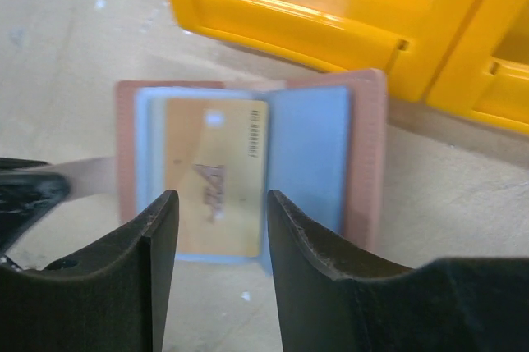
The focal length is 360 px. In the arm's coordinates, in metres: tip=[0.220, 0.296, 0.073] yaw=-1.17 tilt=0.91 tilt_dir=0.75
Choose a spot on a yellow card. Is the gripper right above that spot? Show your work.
Yellow card: pixel (215, 138)
Spot straight below the gripper: (249, 187)
Gap right in the image ≈ -0.015 m
Gap up in the image ≈ 0.025 m
Image right, in the arm's axes = (cos(yaw), sin(yaw)) = (cos(-1.17), sin(-1.17)) = (0.390, -0.921)
Image up, in the arm's axes = (-sin(yaw), cos(yaw)) = (0.921, 0.390)
Move = gap right × image right + gap up × image up = -0.015 × (0.390, -0.921) + 0.025 × (0.921, 0.390) = (0.017, 0.024) m
Goal = tip + move = (0.220, 0.296) + (0.017, 0.024) = (0.237, 0.320) m
Distance to move = √(0.017² + 0.024²) = 0.029 m
Lined up (within 0.02 m)? 0.029 ≥ 0.02, so no
